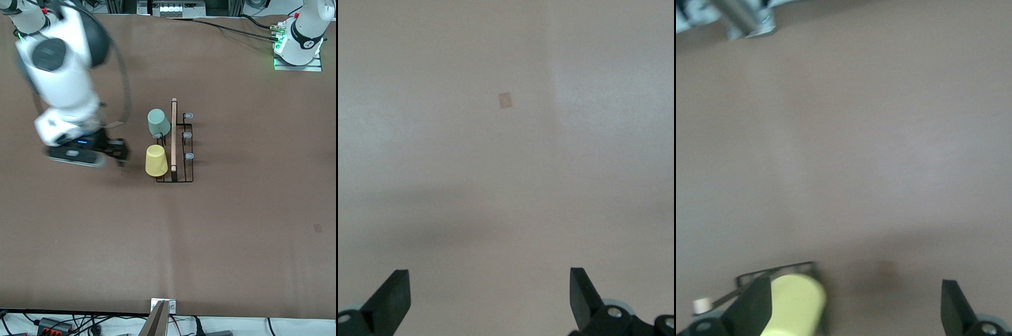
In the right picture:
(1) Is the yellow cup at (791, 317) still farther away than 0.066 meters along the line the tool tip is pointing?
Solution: Yes
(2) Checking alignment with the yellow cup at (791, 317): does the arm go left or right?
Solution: Left
